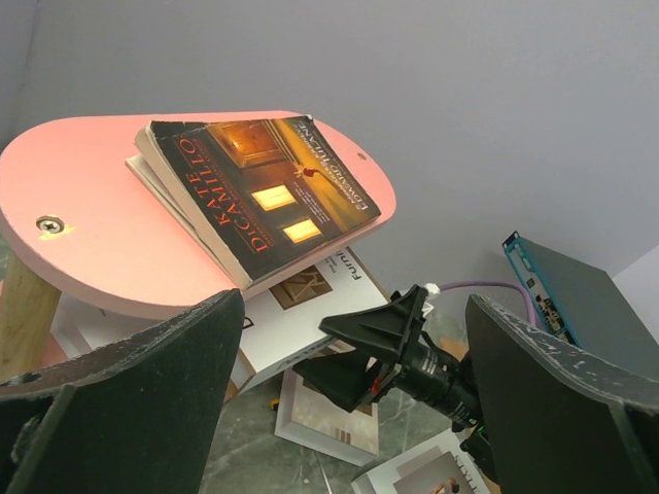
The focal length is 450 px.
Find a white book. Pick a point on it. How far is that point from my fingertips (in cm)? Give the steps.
Where the fingertips would meet: pixel (353, 302), depth ≈ 14.9 cm
White book: pixel (335, 431), depth ≈ 63.0 cm
Ahead = object depth - fingertip depth = 63.0 - 14.9 = 48.1 cm
Right of the fingertips ≈ -4.6 cm
Down from the fingertips ≈ 24.1 cm
Total distance = √(ahead² + right² + down²) = √(48.1² + (-4.6)² + 24.1²) = 54.0 cm
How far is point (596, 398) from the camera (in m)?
0.066
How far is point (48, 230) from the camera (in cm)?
24.5
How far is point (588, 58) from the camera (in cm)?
70.2
